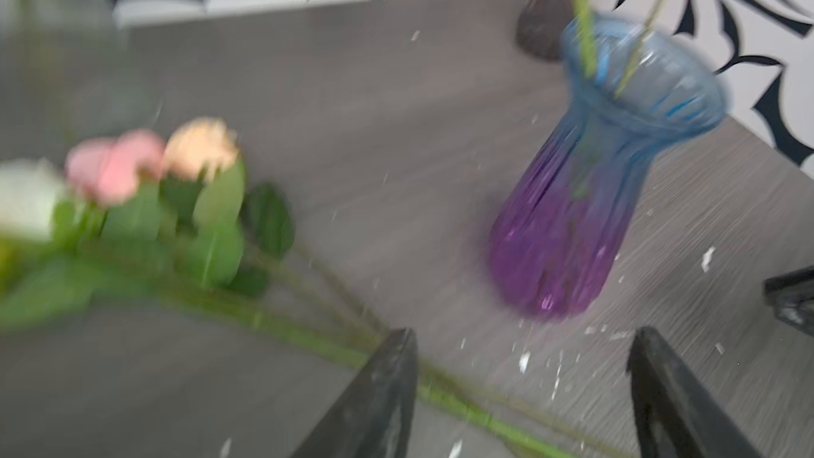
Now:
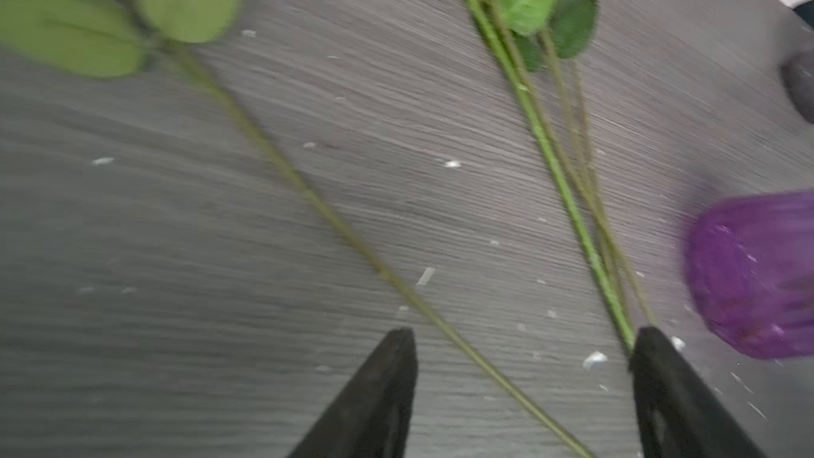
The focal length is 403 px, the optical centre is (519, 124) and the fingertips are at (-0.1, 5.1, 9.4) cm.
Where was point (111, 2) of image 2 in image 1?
out of view
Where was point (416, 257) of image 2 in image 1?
out of view
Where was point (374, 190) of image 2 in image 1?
out of view
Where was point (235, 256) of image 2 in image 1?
out of view
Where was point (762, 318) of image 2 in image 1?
[554, 295]
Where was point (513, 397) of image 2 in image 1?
out of view
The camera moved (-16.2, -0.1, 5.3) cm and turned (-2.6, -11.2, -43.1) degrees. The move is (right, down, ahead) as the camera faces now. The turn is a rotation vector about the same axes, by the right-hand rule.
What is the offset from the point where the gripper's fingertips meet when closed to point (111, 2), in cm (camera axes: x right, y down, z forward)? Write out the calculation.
Match in image 1: out of view, so can't triangulate
Depth ≈ 16.7 cm
Right of the camera ≈ -17.0 cm
Down from the camera ≈ -4.7 cm
From the fingertips = (right, down, depth) - fingertips = (-17.0, -4.7, 16.7) - (-0.1, 5.1, 9.4) = (-16.9, -9.8, 7.3) cm
Between the fingers? no
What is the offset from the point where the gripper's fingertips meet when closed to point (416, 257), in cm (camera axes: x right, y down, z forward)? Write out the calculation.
Match in image 1: out of view, so can't triangulate
Depth ≈ 20.1 cm
Right of the camera ≈ -5.1 cm
Down from the camera ≈ 6.2 cm
From the fingertips = (right, down, depth) - fingertips = (-5.1, 6.2, 20.1) - (-0.1, 5.1, 9.4) = (-5.0, 1.1, 10.7) cm
Between the fingers? no
